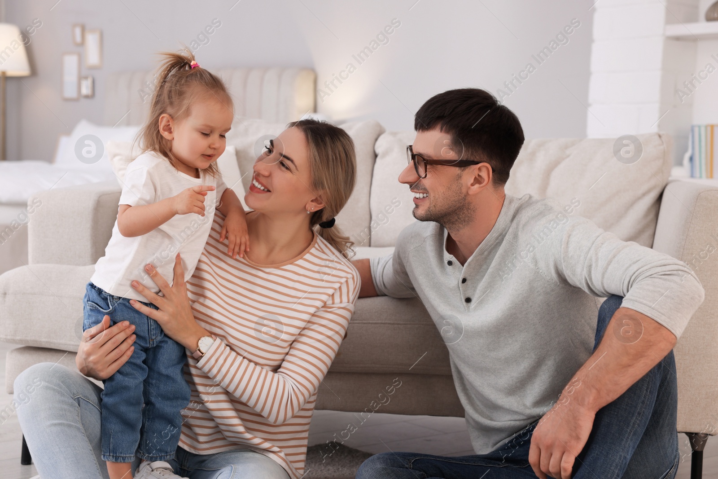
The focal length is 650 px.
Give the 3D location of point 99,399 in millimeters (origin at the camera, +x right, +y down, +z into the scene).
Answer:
(-500, 309, 1262)

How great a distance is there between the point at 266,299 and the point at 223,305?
8 cm

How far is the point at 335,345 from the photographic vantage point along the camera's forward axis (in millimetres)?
1273

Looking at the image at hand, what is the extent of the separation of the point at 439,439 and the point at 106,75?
182 inches

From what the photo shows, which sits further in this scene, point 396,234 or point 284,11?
point 284,11

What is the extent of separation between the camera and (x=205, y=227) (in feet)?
4.17

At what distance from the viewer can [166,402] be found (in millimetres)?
1191

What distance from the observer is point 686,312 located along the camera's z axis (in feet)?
3.29

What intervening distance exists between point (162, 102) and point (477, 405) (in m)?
0.86

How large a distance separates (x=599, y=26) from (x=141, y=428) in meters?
2.57

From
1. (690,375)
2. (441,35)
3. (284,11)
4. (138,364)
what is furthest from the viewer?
(284,11)

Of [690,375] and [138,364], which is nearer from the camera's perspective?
[138,364]

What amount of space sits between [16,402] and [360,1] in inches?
124

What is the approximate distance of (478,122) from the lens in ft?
4.20

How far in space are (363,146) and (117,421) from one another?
133 centimetres

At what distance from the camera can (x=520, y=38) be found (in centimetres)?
315

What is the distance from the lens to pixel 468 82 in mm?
3361

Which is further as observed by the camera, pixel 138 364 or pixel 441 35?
pixel 441 35

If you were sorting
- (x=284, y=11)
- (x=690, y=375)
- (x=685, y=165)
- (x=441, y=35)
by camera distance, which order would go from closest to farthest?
(x=690, y=375)
(x=685, y=165)
(x=441, y=35)
(x=284, y=11)

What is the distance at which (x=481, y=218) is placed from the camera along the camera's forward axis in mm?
1282

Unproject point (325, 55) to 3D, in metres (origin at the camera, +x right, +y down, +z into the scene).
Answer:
(-0.21, -1.15, 4.11)

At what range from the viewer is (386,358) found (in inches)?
61.6

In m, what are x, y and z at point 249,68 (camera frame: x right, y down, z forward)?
(-0.73, -1.15, 4.39)
